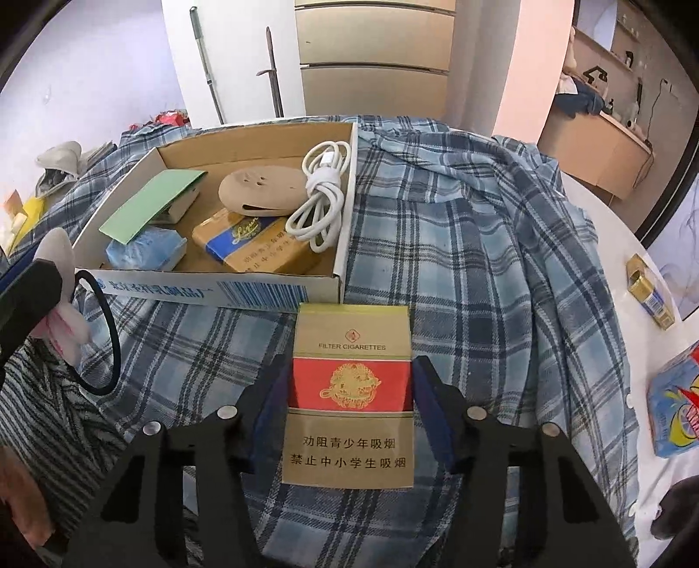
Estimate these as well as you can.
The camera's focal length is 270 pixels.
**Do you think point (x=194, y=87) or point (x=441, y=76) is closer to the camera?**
point (x=441, y=76)

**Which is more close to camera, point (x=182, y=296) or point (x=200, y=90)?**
point (x=182, y=296)

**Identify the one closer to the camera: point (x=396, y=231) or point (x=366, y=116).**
point (x=396, y=231)

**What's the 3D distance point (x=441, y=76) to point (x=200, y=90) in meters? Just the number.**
1.391

